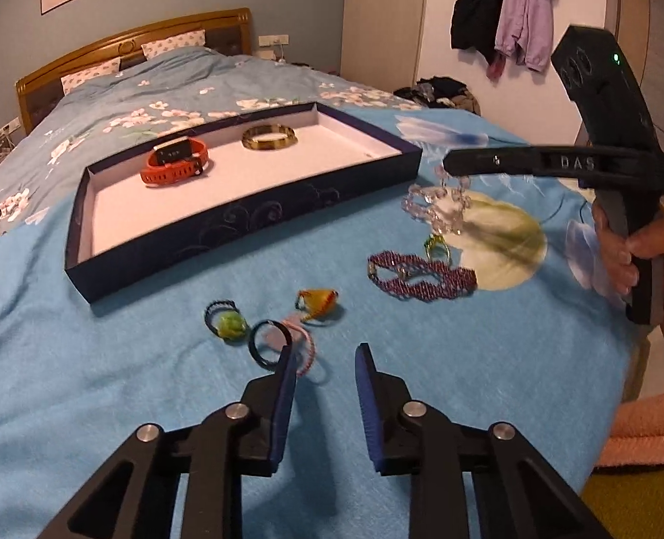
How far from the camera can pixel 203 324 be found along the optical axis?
0.147m

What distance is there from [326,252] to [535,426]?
163mm

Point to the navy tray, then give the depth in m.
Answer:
(242, 208), 0.182 m

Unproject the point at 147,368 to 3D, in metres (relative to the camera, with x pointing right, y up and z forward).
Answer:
(-0.093, -0.050, 0.124)

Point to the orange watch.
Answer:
[174, 161]

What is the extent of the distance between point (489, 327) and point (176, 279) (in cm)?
19.0

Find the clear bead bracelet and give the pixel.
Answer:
(437,208)

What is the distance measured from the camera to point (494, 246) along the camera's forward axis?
0.684 ft

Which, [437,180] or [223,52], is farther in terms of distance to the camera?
[223,52]

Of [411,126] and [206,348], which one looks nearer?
[206,348]

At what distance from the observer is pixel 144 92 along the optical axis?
3.027 feet

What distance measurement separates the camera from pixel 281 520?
0.084m

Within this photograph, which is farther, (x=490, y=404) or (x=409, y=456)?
(x=490, y=404)

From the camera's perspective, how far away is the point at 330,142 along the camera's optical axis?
321 mm

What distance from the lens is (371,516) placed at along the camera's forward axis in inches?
3.42

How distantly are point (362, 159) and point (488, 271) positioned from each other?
172mm

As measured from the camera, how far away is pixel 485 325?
157mm

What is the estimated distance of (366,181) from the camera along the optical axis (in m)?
0.235

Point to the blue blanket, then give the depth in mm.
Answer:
(418, 378), 134 mm

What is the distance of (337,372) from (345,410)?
0.020 meters

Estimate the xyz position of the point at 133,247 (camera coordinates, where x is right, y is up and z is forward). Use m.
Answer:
(-0.116, 0.014, 0.148)

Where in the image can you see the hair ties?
(271,339)
